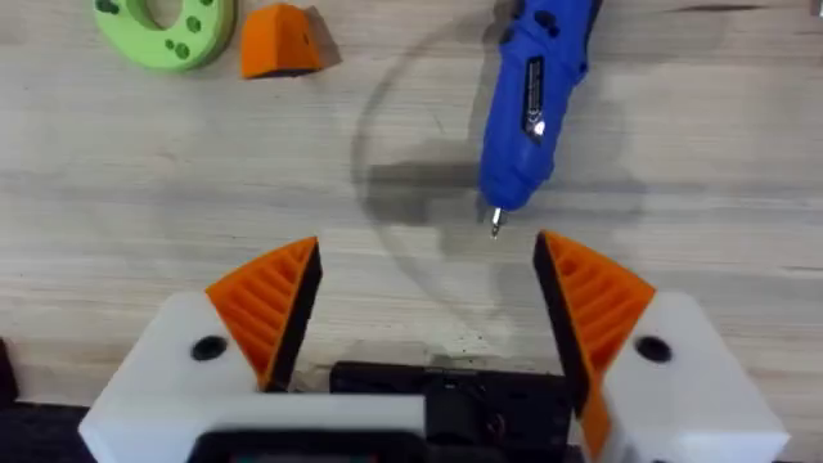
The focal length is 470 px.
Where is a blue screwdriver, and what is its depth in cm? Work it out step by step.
Position in the image: (544, 40)
Opposite edges: (490, 107), (561, 121)
Span in pixels = sqrt((561 - 490)^2 + (121 - 107)^2) = 72 px
Real span: about 4.3 cm
Depth = focal length * real span / span in pixels = 470 * 4.3 / 72 = 28.1 cm
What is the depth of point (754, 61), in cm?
30.0
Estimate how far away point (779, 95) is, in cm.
30.6
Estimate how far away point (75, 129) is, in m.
0.350
